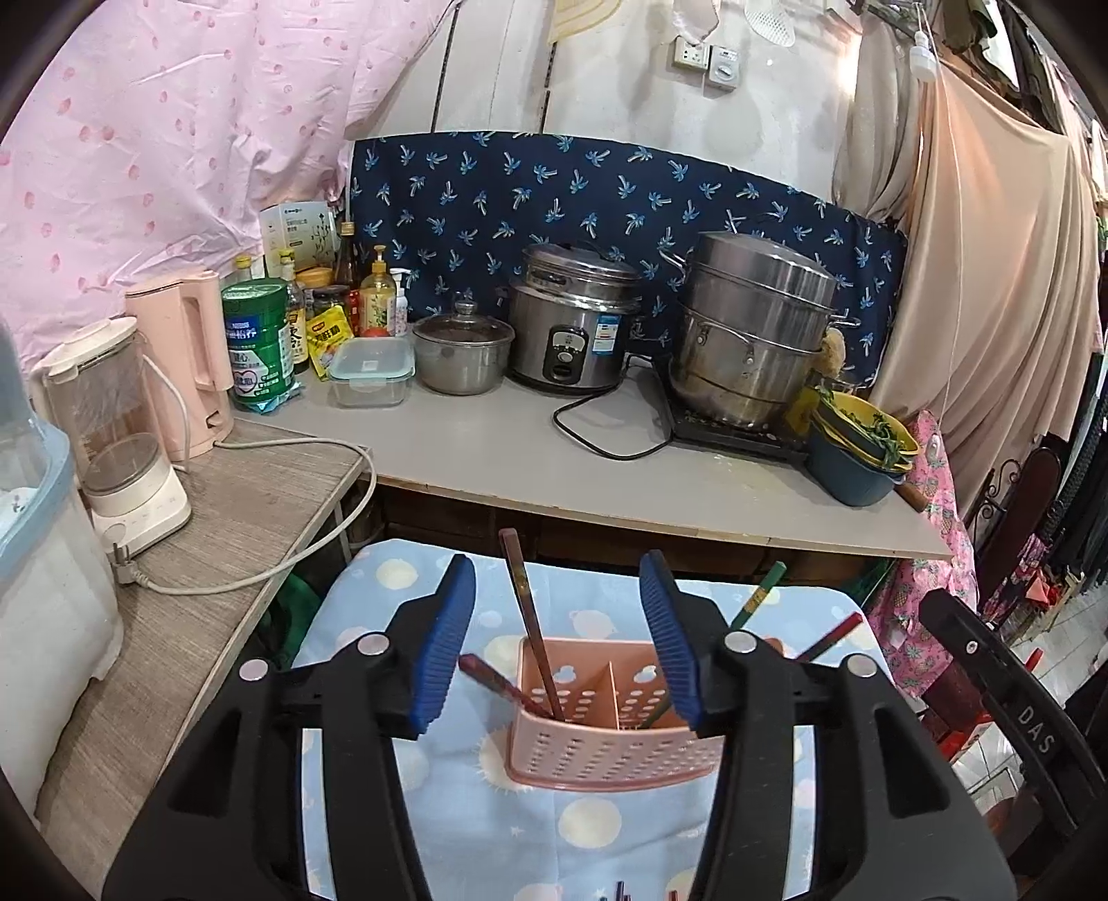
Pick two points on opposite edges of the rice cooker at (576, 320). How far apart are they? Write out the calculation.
True size ≈ 22.7 cm
Edge pixels: (509, 314), (630, 325)
Size in pixels = √((630 - 509)² + (325 - 314)²) = 121 px
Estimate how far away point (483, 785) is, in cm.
26.0
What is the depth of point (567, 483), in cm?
57.7
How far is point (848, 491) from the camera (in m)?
0.626
